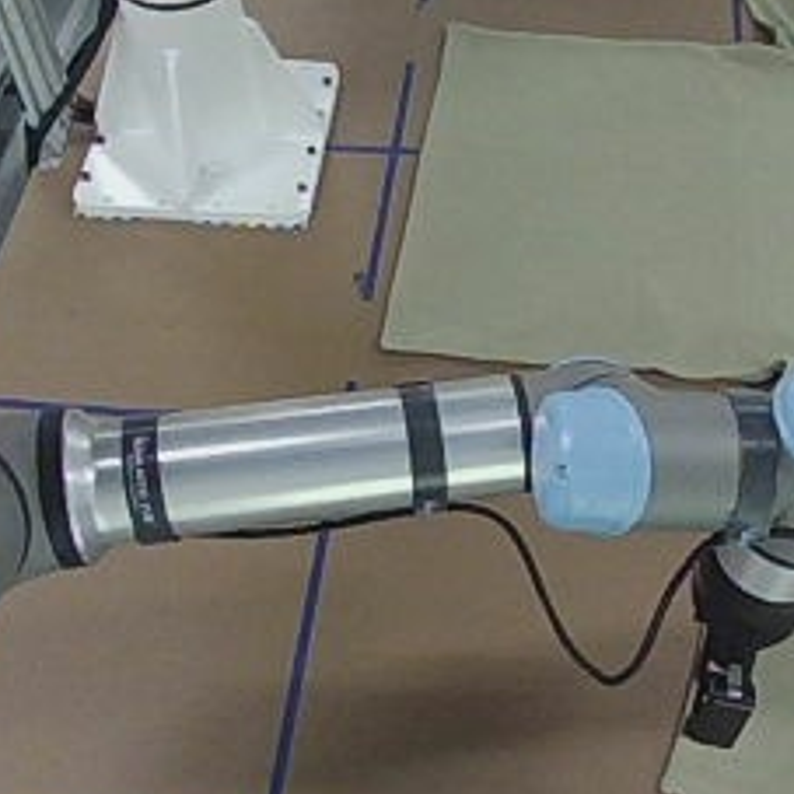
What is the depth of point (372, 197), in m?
1.440
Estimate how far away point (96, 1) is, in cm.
132.8
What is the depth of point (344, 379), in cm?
129.2
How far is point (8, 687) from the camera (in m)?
1.094
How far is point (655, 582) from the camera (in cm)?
115.4
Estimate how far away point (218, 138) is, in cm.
141.0
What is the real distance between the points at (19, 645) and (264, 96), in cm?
65.3
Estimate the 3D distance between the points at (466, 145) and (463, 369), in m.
0.333
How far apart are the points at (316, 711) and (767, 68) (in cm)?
96.1
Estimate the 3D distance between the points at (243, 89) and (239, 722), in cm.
69.3
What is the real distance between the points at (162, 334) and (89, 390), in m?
0.096
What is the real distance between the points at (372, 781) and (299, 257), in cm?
60.0
